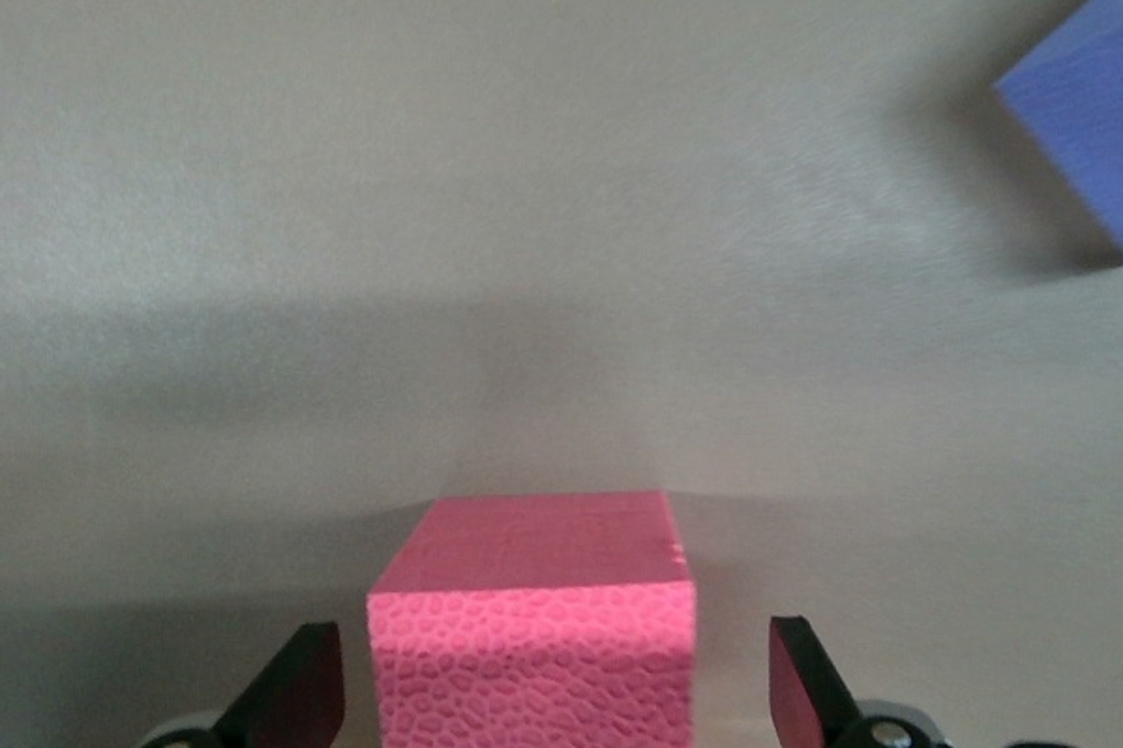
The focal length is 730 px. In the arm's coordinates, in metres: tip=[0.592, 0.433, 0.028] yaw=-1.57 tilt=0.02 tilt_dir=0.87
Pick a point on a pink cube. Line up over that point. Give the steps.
Pink cube: pixel (533, 657)
Spot straight below the gripper: (556, 632)
Gap right in the image ≈ -0.002 m
Gap up in the image ≈ 0.011 m (measured parallel to the ground, though from here the point appears below the landing spot)
Image right, in the arm's axes = (cos(yaw), sin(yaw)) = (cos(-1.57), sin(-1.57)) = (0.001, -1.000)
Image up, in the arm's axes = (-sin(yaw), cos(yaw)) = (1.000, 0.001)
Move = gap right × image right + gap up × image up = -0.002 × (0.001, -1.000) + 0.011 × (1.000, 0.001) = (0.011, 0.002) m
Goal = tip + move = (0.592, 0.433) + (0.011, 0.002) = (0.603, 0.435) m
Distance to move = √(0.011² + 0.002²) = 0.011 m
Lined up before the move (within 0.02 m)? 0.011 < 0.02, so yes
